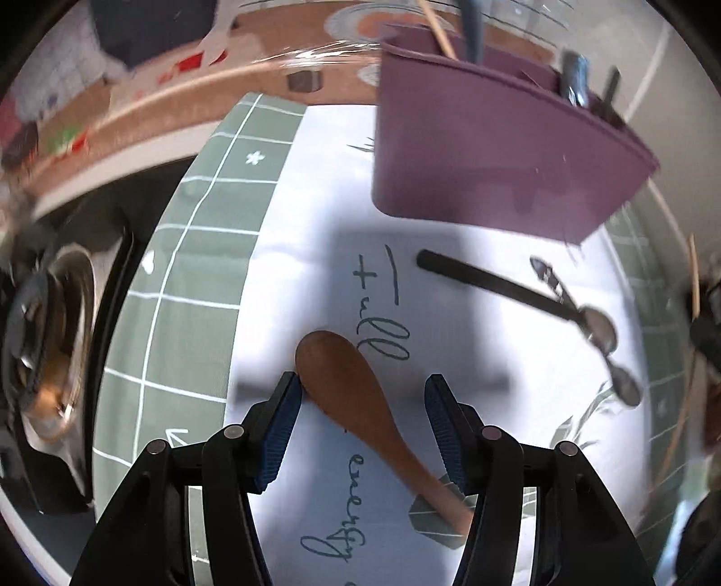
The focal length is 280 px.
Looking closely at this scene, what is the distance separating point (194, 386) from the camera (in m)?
0.115

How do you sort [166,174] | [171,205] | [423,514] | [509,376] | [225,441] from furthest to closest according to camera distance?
1. [166,174]
2. [171,205]
3. [509,376]
4. [423,514]
5. [225,441]

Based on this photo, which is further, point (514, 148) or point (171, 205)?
point (171, 205)

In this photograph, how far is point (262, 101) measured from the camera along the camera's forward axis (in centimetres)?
19.7

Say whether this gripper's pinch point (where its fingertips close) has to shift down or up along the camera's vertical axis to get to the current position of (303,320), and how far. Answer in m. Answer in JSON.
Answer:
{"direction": "up", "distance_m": 0.027}

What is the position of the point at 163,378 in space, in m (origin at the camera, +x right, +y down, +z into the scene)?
(-0.101, 0.038, 0.111)

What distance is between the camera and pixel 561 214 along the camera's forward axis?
142mm

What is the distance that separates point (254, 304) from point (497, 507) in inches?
5.27

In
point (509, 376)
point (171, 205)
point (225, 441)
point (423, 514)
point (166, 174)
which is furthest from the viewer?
point (166, 174)

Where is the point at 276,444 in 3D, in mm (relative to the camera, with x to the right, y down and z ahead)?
(-28, 47, 81)

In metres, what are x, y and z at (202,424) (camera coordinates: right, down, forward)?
(-0.077, 0.058, 0.109)

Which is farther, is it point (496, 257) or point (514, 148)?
point (496, 257)

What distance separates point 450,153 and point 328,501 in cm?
17.3

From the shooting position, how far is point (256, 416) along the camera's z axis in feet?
0.280

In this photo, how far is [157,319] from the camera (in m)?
0.121

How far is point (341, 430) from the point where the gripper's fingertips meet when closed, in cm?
2.8

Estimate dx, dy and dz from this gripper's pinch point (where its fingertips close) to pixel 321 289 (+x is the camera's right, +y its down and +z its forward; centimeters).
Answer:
(-2.0, -4.3, 1.1)

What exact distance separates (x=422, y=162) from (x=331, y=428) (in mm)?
135

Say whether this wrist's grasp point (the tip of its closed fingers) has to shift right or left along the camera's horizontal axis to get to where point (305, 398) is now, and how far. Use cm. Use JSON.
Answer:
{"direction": "left", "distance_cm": 2.6}

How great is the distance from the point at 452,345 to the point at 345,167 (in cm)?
14.1

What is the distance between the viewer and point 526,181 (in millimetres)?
123

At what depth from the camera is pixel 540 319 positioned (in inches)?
5.61

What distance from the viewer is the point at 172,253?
13.7 cm

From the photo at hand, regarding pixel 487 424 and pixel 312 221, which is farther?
pixel 312 221

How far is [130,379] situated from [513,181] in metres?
0.233

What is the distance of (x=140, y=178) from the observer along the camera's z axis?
178 millimetres

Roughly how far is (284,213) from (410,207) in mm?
77
